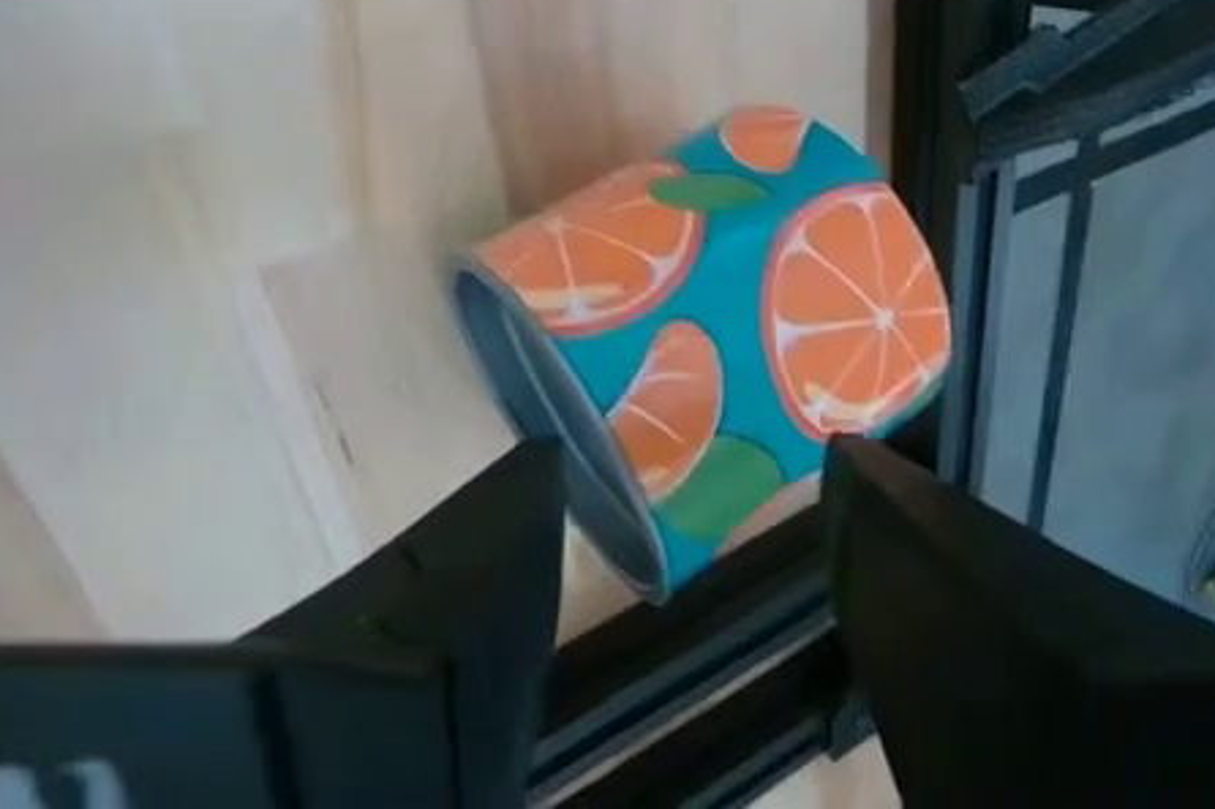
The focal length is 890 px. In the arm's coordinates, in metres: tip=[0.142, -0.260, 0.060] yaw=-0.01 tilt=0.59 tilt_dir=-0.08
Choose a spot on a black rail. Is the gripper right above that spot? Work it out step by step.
Black rail: at (927, 153)
Where the gripper would land: (684, 460)
Error right in the picture ~ 0.103 m
Error up in the picture ~ 0.019 m
Picture right, in the arm's axes = (cos(yaw), sin(yaw)) = (cos(-0.01), sin(-0.01)) = (1.000, -0.010)
Picture up, in the arm's axes = (-sin(yaw), cos(yaw)) = (0.010, 1.000)
Move = error right * picture right + error up * picture up = 0.103 * (1.000, -0.010) + 0.019 * (0.010, 1.000) = (0.103, 0.018) m
Goal = tip + move = (0.142, -0.260) + (0.103, 0.018) = (0.245, -0.242) m
Distance to move = sqrt(0.103**2 + 0.018**2) = 0.105 m
Lined up (within 0.02 m)? 0.105 >= 0.02, so no
